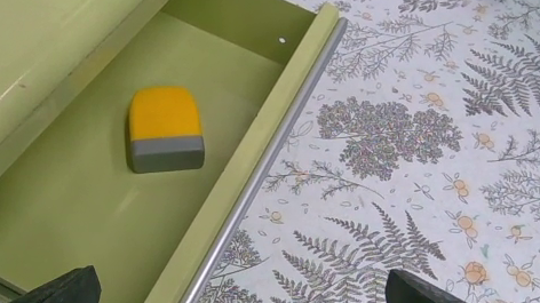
[request] In the camera's view, which way, right or left, should the yellow-and-grey block seen at [165, 121] be pushed to move it toward the gripper? Format: JSON
[reply] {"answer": "right"}
[request] Is a right pan the correct fix for the yellow-and-grey block seen at [165, 121] being off-centre? Format: JSON
[reply] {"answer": "no"}
